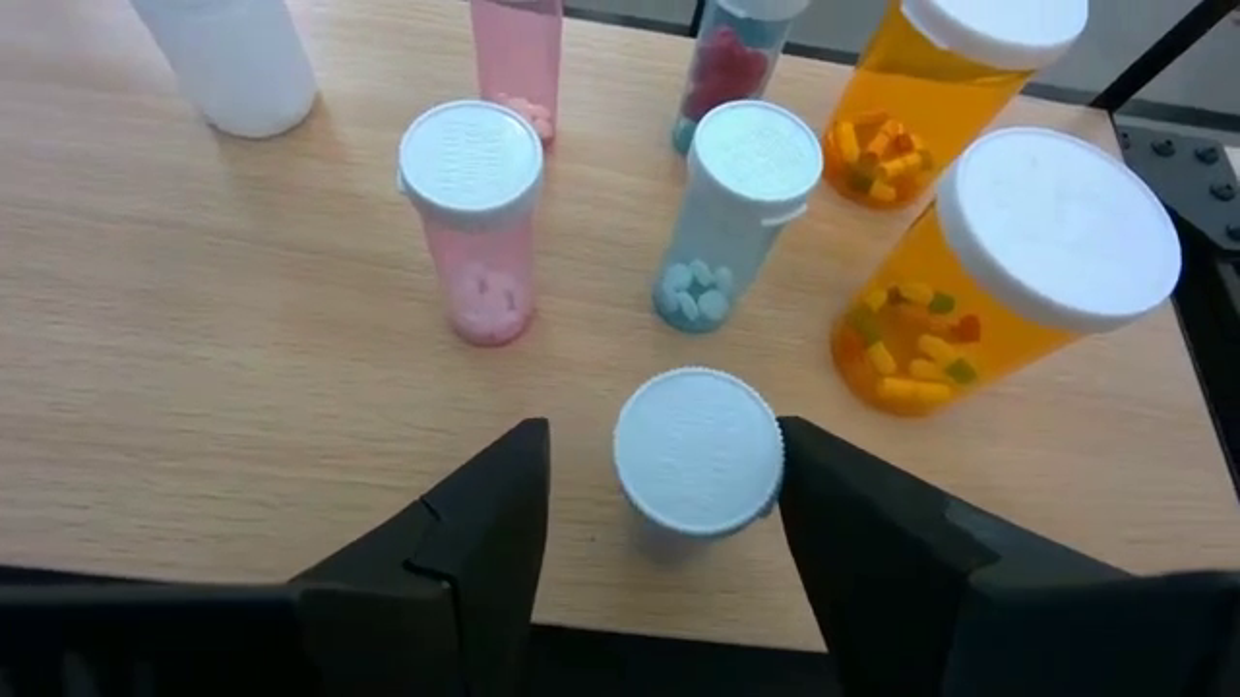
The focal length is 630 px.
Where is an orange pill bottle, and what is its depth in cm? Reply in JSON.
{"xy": [1035, 262], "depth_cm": 11.6}
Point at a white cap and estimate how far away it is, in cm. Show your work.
Location: (1053, 219)
Edges: (972, 145), (1142, 314)
Apparent size = sqrt((1142 - 972)^2 + (314 - 145)^2) = 240 px
Real size: about 4.4 cm
Depth = focal length * real size / apparent size = 630 * 4.4 / 240 = 11.6 cm
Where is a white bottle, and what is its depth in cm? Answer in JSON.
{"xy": [229, 45], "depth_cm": 15.9}
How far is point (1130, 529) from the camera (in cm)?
16.6
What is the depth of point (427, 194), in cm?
11.0
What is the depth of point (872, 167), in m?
0.191
